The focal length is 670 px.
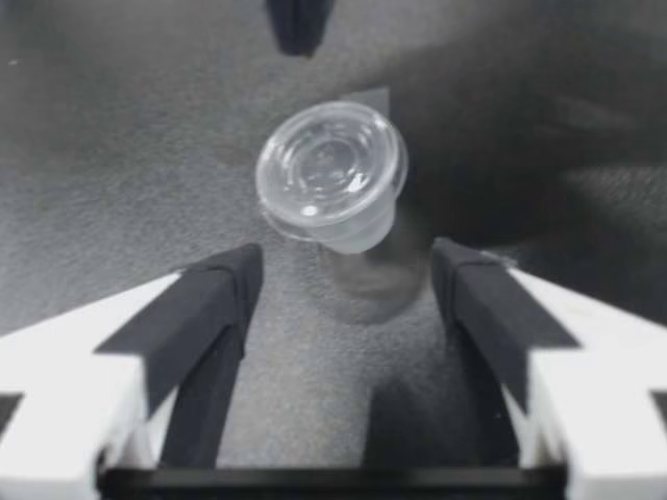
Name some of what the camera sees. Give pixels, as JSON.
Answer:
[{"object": "cup", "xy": [331, 177]}]

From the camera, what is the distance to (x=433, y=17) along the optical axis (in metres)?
0.249

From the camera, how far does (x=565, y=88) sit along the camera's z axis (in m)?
0.217

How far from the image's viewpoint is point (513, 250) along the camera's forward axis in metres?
0.195

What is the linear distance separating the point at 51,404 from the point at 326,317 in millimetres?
143

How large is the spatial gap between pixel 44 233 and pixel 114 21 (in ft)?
0.373

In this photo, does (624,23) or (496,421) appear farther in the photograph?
(624,23)

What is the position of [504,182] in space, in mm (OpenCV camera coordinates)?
(54, -24, 207)

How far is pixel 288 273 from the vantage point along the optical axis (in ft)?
0.702

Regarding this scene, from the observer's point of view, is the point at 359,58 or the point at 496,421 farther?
the point at 359,58

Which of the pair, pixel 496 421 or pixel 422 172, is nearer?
pixel 496 421

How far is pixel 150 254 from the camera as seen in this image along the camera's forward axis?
23.4 centimetres

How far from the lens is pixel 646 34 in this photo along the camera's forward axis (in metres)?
0.218

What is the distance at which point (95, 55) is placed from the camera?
299 millimetres

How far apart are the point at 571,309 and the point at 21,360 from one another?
6.4 cm

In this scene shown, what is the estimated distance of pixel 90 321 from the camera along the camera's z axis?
0.081 meters

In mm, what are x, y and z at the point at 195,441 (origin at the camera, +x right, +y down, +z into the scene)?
(-19, 26, 96)

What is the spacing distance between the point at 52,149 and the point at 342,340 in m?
0.159
